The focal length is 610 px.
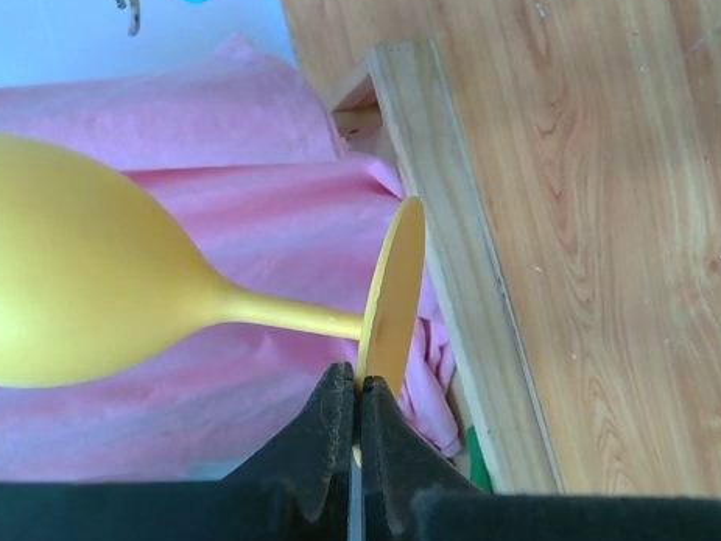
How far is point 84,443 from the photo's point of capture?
0.51m

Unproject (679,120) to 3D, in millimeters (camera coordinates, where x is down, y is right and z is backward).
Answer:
(-76, 162, -311)

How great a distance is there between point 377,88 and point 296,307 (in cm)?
32.0

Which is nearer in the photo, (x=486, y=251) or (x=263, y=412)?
(x=486, y=251)

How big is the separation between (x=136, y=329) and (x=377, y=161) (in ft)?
0.99

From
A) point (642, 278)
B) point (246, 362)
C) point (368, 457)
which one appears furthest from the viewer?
point (246, 362)

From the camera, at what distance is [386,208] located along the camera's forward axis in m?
0.46

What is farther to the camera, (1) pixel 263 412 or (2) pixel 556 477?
(1) pixel 263 412

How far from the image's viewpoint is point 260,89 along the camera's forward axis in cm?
33.3

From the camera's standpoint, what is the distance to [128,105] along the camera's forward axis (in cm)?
31.5

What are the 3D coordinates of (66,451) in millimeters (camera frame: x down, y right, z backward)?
(153, -250, -504)

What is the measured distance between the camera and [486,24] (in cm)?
41.4

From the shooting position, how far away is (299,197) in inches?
17.10

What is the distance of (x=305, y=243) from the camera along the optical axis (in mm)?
492

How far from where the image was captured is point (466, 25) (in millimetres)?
431

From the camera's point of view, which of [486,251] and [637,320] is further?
[486,251]

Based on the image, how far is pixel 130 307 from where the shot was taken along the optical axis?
0.17 m

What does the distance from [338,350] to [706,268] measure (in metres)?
0.38

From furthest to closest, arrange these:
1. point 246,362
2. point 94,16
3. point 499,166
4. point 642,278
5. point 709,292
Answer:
point 94,16
point 246,362
point 499,166
point 642,278
point 709,292

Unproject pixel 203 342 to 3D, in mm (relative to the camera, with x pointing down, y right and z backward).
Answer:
(64, -140, -539)

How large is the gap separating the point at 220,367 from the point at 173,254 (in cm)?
39.6

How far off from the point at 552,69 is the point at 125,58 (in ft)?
1.50

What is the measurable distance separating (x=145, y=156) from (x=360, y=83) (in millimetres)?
208
